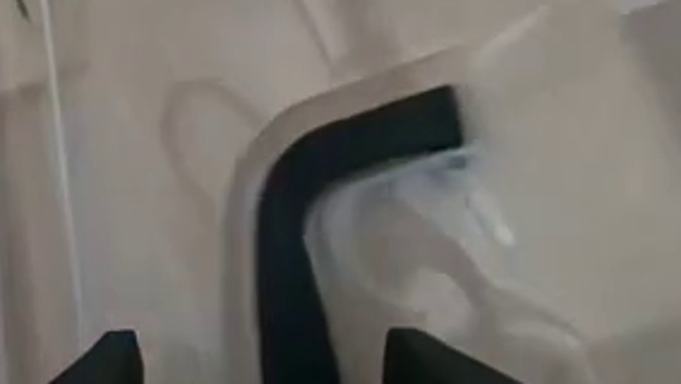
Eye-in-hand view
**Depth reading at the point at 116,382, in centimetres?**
8

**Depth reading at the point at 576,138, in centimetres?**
15

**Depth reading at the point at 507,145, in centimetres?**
15

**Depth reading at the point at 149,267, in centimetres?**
14

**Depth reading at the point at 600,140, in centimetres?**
15

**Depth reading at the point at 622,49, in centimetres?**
15

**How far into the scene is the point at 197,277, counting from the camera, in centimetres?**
14

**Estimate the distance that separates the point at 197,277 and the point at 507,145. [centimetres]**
6

